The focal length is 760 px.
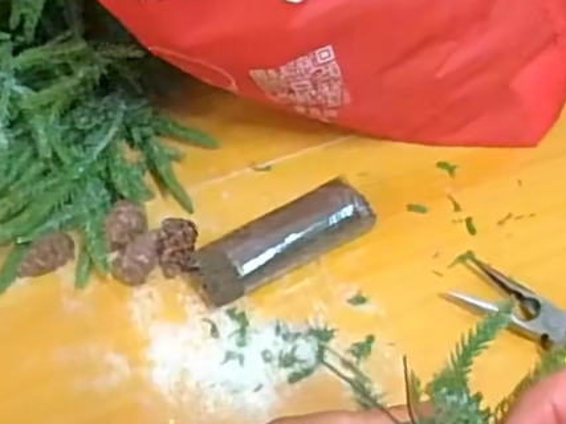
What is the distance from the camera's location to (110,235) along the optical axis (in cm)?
46.6

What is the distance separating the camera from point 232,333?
0.441 m

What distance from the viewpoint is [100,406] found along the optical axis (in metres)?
0.423

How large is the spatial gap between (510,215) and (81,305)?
27.1 cm

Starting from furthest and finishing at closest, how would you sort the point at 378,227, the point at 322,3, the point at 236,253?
the point at 378,227, the point at 236,253, the point at 322,3

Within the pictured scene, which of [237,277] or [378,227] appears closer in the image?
[237,277]

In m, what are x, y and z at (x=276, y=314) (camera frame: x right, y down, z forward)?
(-0.004, 0.060, 0.448)

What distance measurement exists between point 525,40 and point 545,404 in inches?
12.74

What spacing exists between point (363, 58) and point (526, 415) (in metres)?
0.276

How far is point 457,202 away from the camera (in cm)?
48.7

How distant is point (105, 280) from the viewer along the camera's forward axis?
469 millimetres

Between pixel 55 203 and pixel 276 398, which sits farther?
pixel 55 203

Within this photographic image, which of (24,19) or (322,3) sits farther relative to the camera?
(24,19)

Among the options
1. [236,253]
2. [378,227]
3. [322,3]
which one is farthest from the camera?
[378,227]

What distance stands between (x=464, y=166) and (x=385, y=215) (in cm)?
6.5

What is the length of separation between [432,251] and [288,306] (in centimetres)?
9.6

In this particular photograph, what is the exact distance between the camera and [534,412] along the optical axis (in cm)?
20.1

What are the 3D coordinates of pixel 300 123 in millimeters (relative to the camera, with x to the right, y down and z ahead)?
(12, -62, 533)

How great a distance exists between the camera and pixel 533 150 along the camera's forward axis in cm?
50.6

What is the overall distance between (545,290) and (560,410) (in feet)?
0.834

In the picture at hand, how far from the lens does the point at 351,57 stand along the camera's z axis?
0.434m

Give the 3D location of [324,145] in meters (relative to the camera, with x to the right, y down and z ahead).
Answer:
(0.028, -0.046, 0.525)

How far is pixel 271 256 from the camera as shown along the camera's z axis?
442 mm
